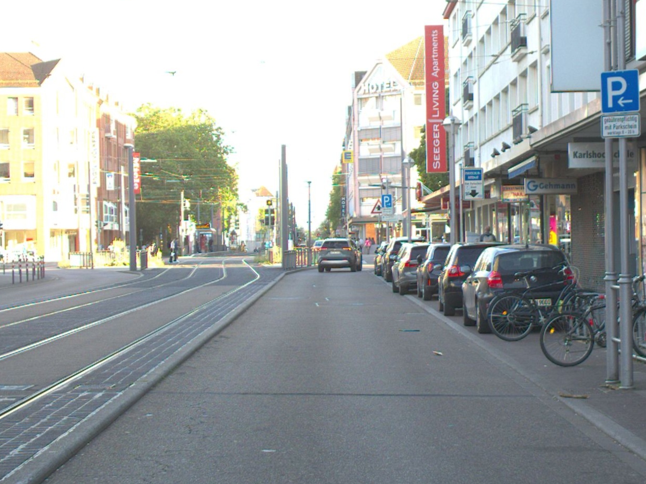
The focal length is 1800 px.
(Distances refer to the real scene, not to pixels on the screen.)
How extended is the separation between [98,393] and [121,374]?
7.31ft

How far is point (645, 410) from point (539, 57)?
4234cm

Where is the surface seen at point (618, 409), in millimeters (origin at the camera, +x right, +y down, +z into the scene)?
(2700, 1521, 16405)

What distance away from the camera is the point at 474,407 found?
17.3m

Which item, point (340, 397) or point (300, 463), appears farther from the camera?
point (340, 397)

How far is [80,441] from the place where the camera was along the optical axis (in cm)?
1327

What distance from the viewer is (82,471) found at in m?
12.2

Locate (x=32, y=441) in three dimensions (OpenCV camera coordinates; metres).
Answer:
(-2.17, 1.48, 13.45)

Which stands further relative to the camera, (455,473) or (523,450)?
(523,450)

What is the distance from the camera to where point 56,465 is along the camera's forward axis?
464 inches

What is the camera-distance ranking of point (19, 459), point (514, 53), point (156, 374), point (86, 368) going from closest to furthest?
point (19, 459)
point (156, 374)
point (86, 368)
point (514, 53)

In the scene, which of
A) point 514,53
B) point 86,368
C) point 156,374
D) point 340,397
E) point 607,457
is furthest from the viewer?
point 514,53

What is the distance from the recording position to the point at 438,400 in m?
17.8

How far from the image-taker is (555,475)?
1209 cm

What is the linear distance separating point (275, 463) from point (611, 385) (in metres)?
7.22

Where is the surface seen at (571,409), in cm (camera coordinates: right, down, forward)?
(234, 157, 1694)

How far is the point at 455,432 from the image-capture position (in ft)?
48.8

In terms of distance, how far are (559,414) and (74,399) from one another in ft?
14.8

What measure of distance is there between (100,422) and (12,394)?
325 centimetres

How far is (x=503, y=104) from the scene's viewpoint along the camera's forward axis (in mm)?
71597

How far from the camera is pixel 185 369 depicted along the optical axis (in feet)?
68.0

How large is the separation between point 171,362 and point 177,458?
889 cm

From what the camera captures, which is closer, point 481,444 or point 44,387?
point 481,444
